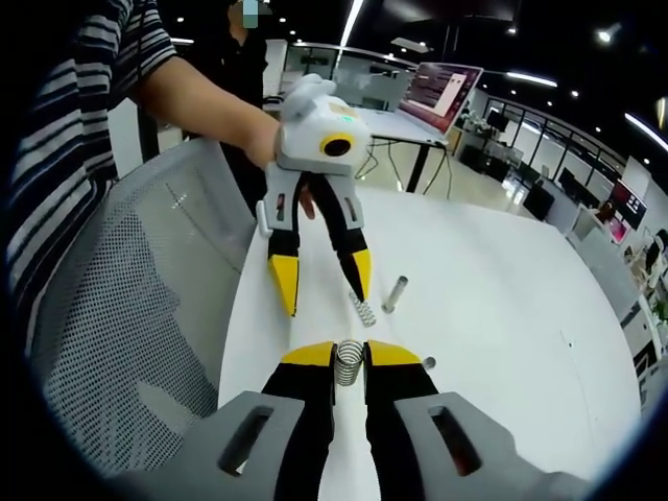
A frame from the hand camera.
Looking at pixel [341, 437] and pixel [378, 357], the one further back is pixel [341, 437].
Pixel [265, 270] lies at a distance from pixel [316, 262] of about 75 mm.
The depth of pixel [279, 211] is 178 mm.
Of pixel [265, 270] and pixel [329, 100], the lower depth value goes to pixel [329, 100].
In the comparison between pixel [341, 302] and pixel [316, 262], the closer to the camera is pixel [341, 302].
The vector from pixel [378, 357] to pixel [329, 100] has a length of 183 mm.
